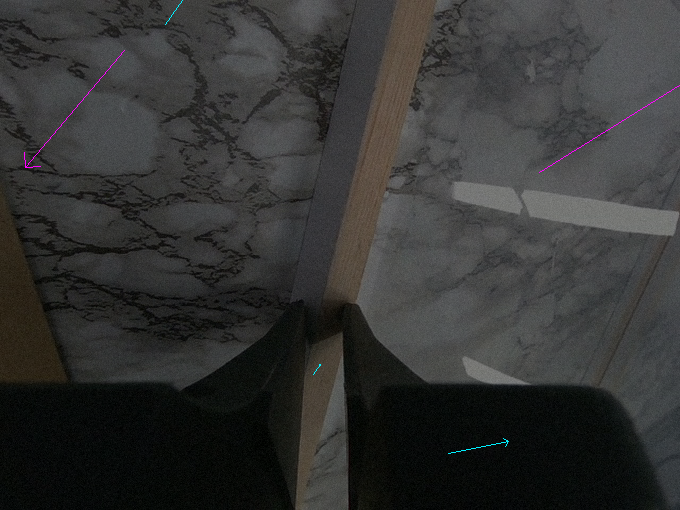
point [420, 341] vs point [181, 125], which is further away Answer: point [420, 341]
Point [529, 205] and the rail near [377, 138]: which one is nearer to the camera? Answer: rail near [377, 138]
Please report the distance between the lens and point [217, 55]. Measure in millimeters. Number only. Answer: 114
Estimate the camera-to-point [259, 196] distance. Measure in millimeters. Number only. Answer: 137
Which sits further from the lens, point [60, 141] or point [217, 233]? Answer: point [217, 233]
